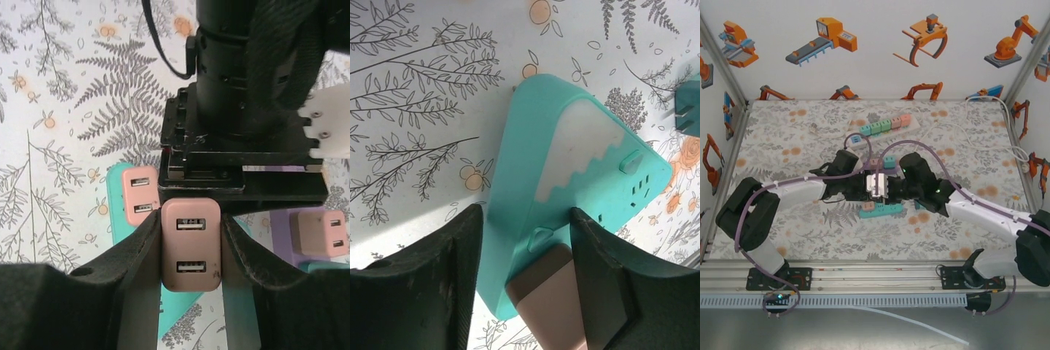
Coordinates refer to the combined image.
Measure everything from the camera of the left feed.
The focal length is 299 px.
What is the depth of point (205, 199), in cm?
12.8
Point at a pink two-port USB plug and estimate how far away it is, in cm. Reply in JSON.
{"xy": [191, 242], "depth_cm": 12.2}
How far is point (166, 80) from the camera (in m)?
0.30
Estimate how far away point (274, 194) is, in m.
0.17
